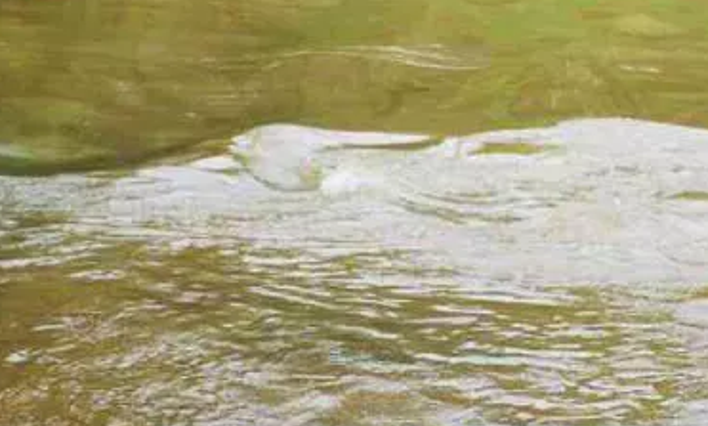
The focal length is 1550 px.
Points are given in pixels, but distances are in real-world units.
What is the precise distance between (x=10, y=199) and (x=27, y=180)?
1.61 feet

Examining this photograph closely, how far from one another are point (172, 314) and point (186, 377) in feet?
2.95

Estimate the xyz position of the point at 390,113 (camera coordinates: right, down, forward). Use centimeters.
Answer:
(29, -80, 1249)

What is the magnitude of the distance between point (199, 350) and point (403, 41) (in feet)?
26.7

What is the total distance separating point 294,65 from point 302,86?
789 mm

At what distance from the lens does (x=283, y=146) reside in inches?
450

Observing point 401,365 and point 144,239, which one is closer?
point 401,365

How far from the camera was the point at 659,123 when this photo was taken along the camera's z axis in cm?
1205

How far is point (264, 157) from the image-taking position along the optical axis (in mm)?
11182

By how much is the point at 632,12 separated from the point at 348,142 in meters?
6.31

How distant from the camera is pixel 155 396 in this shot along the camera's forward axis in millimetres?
7010

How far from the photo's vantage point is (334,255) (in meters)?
9.20

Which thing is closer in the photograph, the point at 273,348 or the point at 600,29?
the point at 273,348

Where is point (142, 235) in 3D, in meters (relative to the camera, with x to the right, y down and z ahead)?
(-1.28, 0.14, 9.45)

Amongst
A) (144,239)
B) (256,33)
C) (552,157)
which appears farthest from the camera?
(256,33)

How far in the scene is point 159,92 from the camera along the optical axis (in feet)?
43.1

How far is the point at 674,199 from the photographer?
10.1 m

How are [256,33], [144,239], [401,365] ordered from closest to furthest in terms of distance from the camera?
[401,365] < [144,239] < [256,33]

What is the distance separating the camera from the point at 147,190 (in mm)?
10400

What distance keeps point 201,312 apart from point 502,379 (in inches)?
69.6

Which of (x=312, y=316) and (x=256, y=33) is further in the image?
(x=256, y=33)

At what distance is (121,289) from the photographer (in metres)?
8.48

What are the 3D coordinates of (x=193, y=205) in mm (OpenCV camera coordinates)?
(-1035, -48, 10124)
